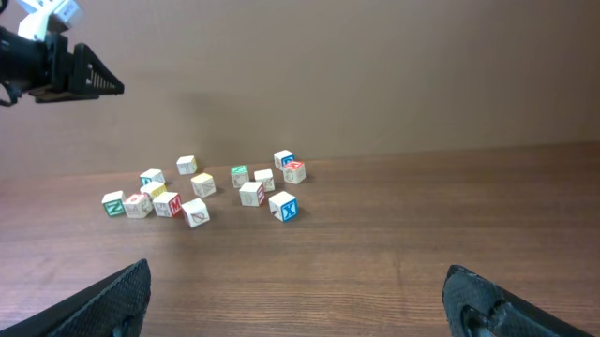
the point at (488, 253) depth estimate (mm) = 351
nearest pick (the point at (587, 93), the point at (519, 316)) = point at (519, 316)
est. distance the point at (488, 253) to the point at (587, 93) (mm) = 428
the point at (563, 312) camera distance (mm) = 276
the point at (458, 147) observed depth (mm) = 608
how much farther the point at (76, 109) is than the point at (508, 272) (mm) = 318
